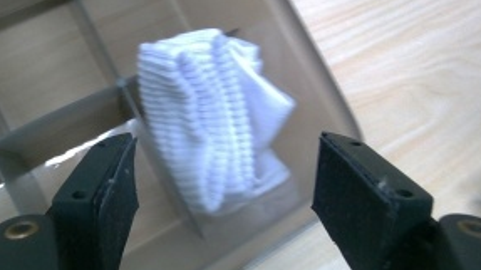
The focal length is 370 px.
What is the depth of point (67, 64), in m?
0.199
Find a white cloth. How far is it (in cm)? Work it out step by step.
Location: (217, 109)
Edge pixels: (157, 142), (271, 85)
Span in pixels = √((271 - 157)² + (142 - 85)²) = 127 px
True span ≈ 5.2 cm
Depth = focal length × true span / span in pixels = 370 × 5.2 / 127 = 15.1 cm
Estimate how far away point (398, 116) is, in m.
0.233
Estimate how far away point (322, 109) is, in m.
0.137
